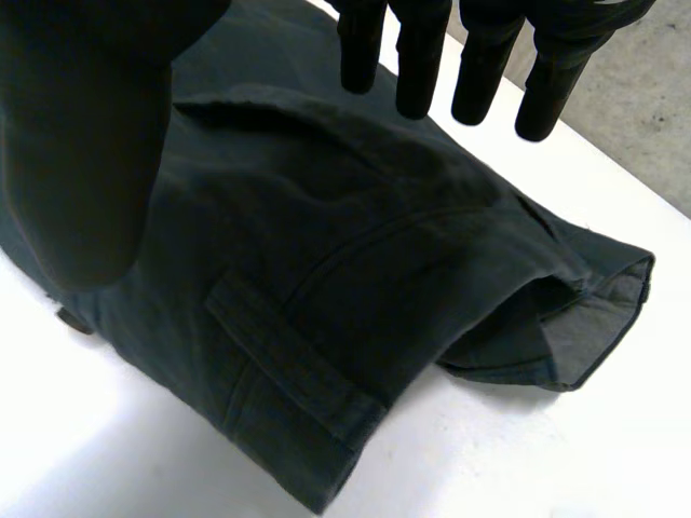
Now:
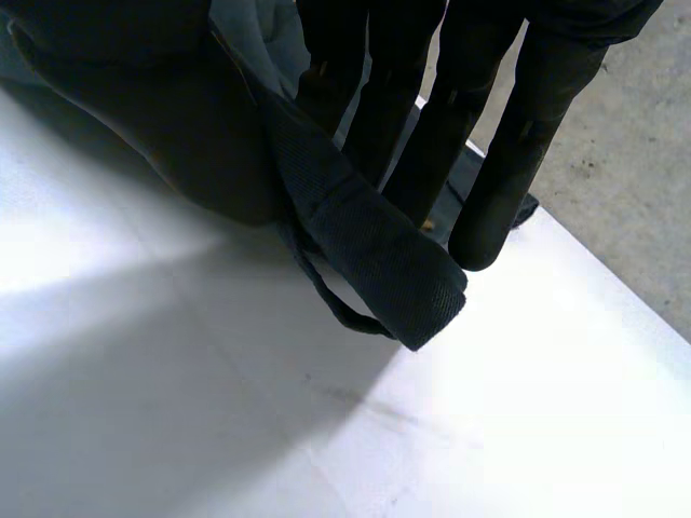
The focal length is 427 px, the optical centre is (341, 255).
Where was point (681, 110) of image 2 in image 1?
out of view
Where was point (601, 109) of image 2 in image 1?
[672, 68]
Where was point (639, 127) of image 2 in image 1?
out of view
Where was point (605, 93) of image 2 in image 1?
[675, 52]
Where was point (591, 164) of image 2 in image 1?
[662, 119]
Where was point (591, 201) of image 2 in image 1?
[662, 152]
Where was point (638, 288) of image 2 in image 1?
out of view
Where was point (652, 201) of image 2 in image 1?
out of view
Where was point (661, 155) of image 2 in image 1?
out of view
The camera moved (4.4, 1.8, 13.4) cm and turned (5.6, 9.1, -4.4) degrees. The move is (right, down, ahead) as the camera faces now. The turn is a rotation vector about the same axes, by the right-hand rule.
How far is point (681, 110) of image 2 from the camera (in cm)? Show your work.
In image 1: out of view, so can't triangulate
Depth ≈ 47.7 cm
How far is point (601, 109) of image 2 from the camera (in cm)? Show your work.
In image 1: (672, 68)
Lens distortion: small
Without the rotation = (672, 68) rotated by (-5.6, -9.1, 4.4) degrees = (576, 151)
Disparity in y = 151 - 109 = 42 px
Pixels from centre = 151 - 255 = -104 px
Depth = (focal length · move down - pixels from centre · move ahead) / disparity = (427 · 1.8 - (-104) · 13.4) / 42 = (768.6 - (-1393.6)) / 42 = 2162.2 / 42 = 51.5 cm
